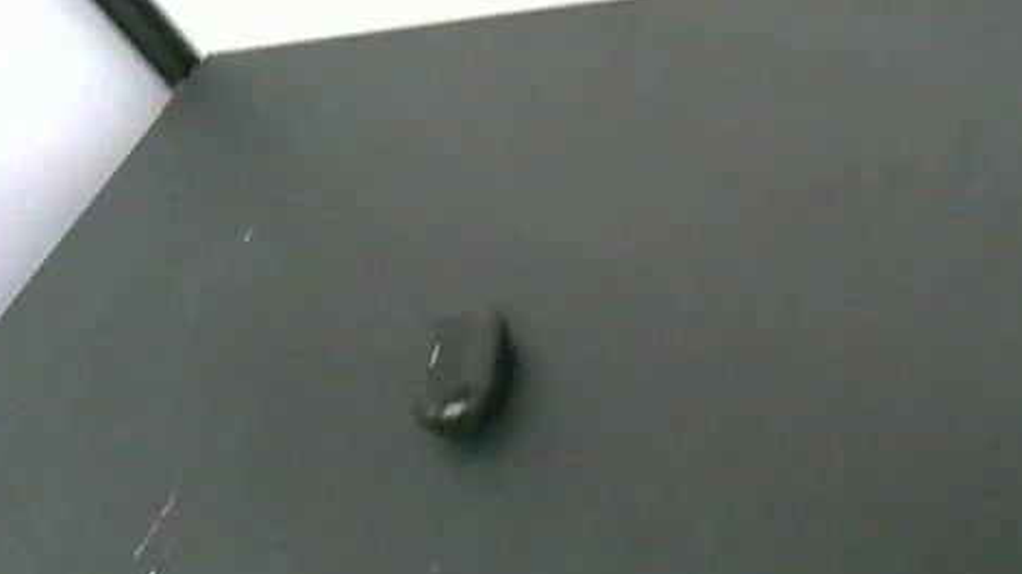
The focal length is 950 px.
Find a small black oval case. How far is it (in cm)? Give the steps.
Location: (470, 353)
Endpoints: (427, 363), (509, 383)
Span in the image = √((509 - 427)² + (383 - 363)²) = 84 px
Actual span ≈ 3.8 cm
Distance = focal length · actual span / span in the image = 950 · 3.8 / 84 = 43.0 cm
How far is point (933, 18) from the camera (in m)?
0.460
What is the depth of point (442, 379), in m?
0.403
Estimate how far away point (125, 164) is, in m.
0.685
